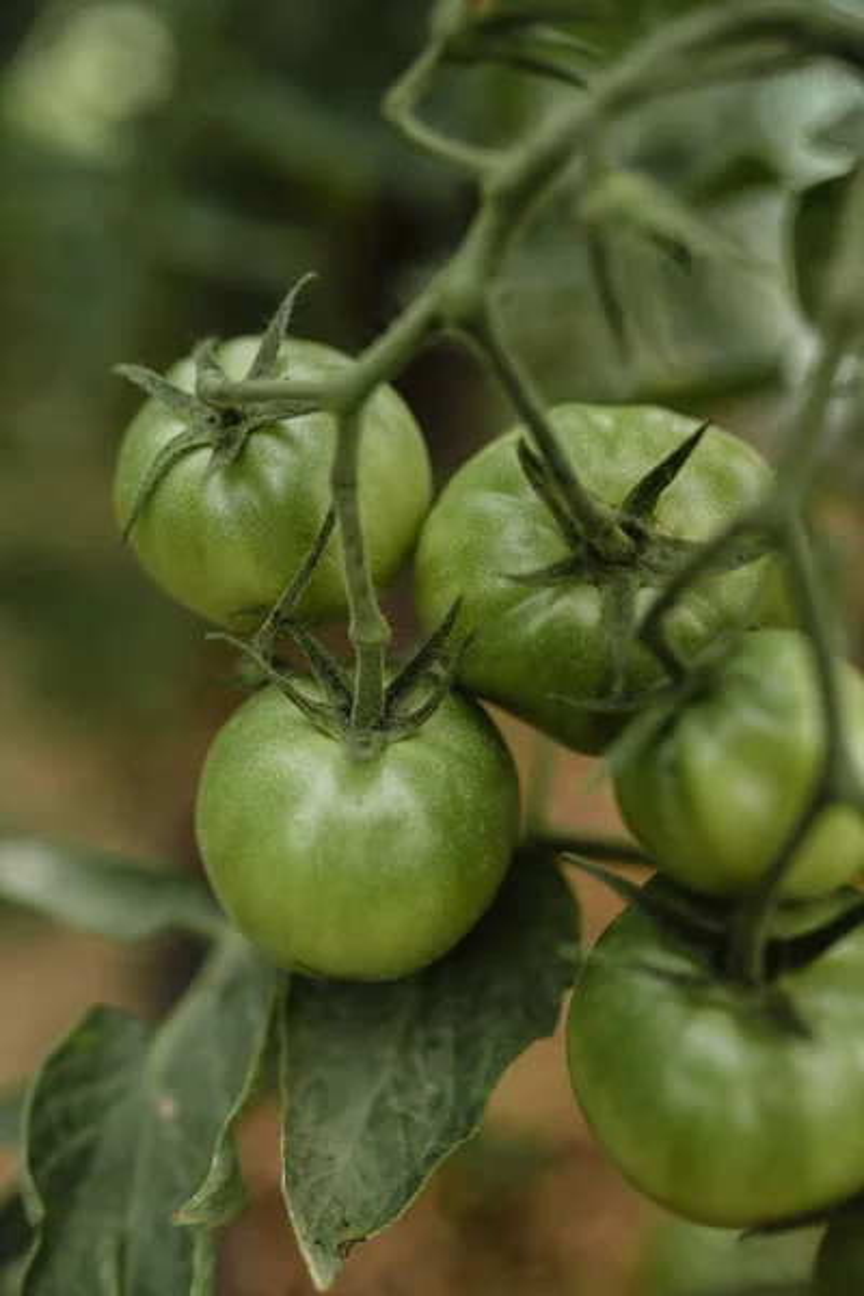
width across the large green tomato at (582, 608)	6.0 centimetres
the tomato calyx at (640, 556) width	3.9 centimetres
the green foliage at (411, 1063) physical width	4.1 centimetres
far object the plant stem at (361, 592) vs the green foliage at (411, 1063)	the green foliage
required jaw opening for the plant stem at (361, 592)	0.4 centimetres
